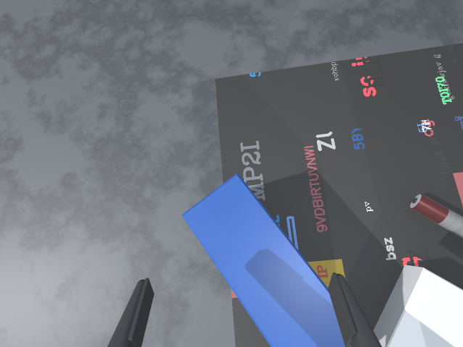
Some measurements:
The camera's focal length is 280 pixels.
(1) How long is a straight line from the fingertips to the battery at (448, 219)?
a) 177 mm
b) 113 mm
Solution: a
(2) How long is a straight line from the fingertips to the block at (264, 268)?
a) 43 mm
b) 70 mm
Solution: a
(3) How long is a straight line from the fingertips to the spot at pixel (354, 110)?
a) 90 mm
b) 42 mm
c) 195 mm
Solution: c
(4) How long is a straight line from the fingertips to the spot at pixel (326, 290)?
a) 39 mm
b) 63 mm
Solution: b
